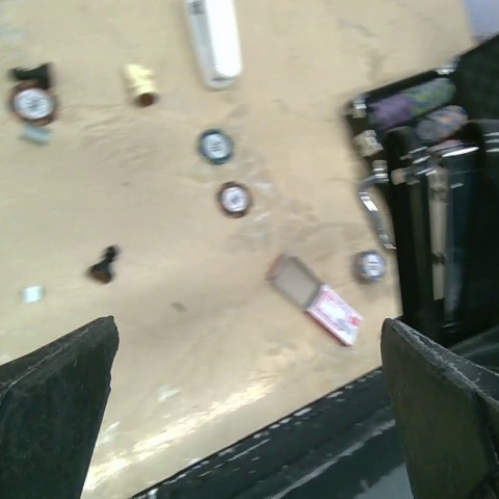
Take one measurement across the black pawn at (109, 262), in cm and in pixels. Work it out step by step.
Real size ≈ 3.3 cm
Edge pixels: (96, 279), (119, 252)
Size in pixels = √((119 − 96)² + (279 − 252)²) = 35 px
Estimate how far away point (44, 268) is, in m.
0.37
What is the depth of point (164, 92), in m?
0.46
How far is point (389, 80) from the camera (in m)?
0.65
